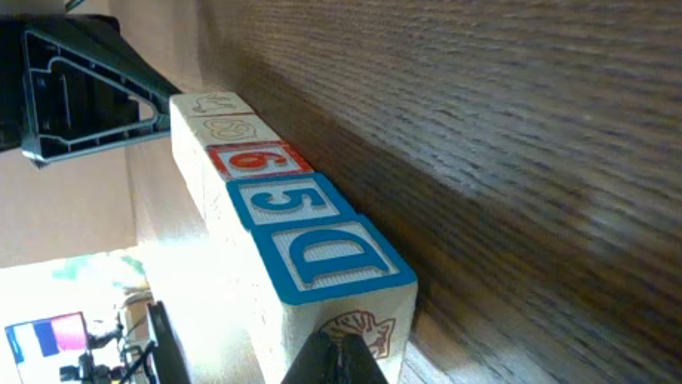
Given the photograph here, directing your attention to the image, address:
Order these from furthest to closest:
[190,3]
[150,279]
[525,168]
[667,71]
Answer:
[150,279] → [190,3] → [525,168] → [667,71]

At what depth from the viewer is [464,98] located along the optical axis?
91mm

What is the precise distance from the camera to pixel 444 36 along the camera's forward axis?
0.306 ft

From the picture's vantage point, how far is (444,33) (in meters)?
0.093

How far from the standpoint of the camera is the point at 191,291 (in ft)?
1.351

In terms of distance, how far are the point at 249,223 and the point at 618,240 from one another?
78mm

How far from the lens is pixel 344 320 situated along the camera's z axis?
98mm

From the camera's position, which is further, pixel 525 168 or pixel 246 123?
pixel 246 123

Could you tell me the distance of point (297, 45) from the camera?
0.154 meters

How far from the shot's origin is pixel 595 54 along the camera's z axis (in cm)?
6.7

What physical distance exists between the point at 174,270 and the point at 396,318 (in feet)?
1.464

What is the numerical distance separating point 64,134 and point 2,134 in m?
0.031

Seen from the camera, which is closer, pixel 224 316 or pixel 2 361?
pixel 224 316

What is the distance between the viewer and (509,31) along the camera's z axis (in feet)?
0.260

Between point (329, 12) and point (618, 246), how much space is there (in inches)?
3.77

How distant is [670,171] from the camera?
6.0cm

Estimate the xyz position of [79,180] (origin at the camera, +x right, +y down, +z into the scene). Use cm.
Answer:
(-49.6, -2.3, 89.8)

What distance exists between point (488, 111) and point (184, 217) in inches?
13.57

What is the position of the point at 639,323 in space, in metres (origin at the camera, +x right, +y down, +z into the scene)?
(0.041, 0.018, 0.067)

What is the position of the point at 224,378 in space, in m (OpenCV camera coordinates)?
(-0.081, 0.129, 0.334)

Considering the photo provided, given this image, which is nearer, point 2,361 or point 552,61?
point 552,61

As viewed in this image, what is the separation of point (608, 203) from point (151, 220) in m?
0.626

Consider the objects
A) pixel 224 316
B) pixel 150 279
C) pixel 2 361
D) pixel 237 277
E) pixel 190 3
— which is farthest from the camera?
pixel 2 361
